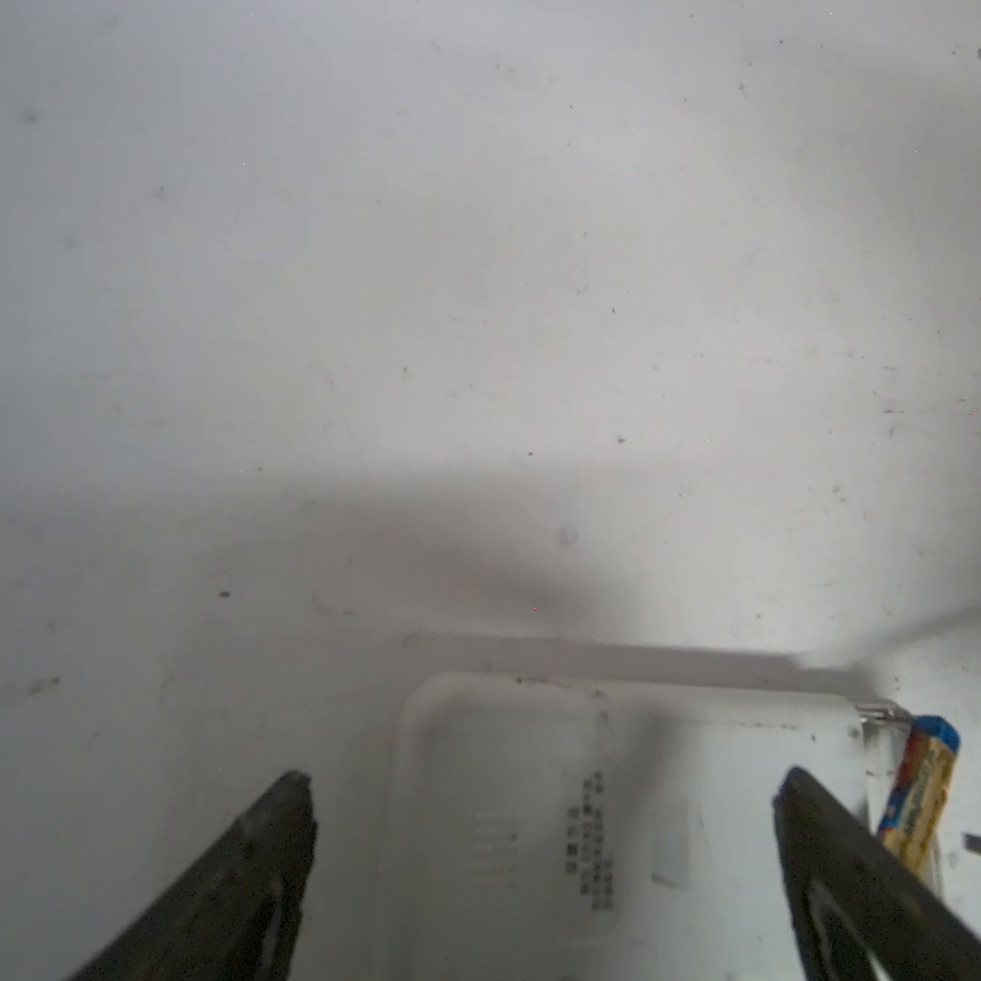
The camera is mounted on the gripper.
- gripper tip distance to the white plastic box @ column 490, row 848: 15 millimetres
